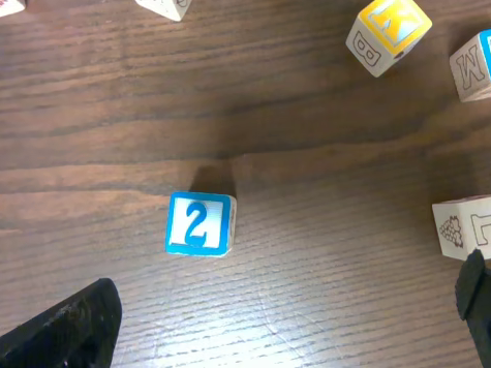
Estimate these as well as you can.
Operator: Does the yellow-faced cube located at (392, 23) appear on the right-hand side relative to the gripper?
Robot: Yes.
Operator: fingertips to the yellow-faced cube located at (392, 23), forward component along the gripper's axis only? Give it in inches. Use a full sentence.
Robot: The approach depth from the fingertips to the yellow-faced cube located at (392, 23) is about 5.0 in.
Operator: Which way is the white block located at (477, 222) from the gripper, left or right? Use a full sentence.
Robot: Measured against the claw, the white block located at (477, 222) lies right.
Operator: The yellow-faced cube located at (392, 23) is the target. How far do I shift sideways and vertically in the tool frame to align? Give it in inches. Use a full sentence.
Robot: Aligning the claw with the yellow-faced cube located at (392, 23) in the gripper's own frame takes 2.3 in right and 2.9 in up.
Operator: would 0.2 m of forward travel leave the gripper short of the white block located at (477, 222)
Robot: No.
